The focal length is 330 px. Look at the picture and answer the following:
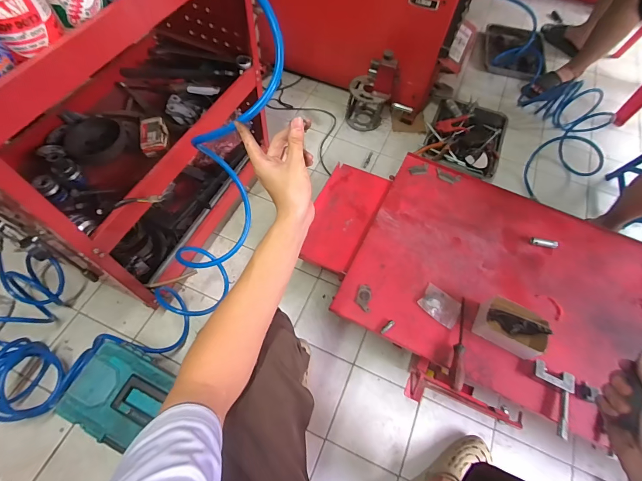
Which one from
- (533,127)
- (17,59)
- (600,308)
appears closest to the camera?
(17,59)

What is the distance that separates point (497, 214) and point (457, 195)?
0.123m

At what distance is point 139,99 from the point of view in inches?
35.48

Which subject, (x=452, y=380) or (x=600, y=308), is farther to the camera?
(x=600, y=308)

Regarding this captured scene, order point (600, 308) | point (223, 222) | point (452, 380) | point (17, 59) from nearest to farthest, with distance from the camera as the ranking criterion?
point (17, 59) < point (452, 380) < point (600, 308) < point (223, 222)

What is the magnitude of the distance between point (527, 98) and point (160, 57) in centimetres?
141.9

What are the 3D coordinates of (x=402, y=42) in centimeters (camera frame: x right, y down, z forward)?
(29.6, -71.9, 120.7)

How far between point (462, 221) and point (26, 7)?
99.2 centimetres

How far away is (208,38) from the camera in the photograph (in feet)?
3.055

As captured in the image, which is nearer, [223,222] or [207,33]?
[207,33]

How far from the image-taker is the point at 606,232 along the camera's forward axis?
925mm

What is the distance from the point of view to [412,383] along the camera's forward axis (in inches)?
31.33

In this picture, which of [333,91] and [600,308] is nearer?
[600,308]

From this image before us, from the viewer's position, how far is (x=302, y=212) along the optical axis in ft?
1.398

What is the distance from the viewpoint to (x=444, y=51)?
1.158 metres

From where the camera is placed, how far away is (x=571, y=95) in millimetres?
1320

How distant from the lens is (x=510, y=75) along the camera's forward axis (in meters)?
1.525

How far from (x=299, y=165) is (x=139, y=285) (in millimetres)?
607

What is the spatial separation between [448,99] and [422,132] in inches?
7.09

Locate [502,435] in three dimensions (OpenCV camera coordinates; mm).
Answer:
(448, 483, 822)

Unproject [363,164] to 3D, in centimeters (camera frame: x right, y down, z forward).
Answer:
(16.6, -29.7, 129.3)

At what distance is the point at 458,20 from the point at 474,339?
0.981 m

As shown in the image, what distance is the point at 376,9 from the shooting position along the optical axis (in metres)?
1.183
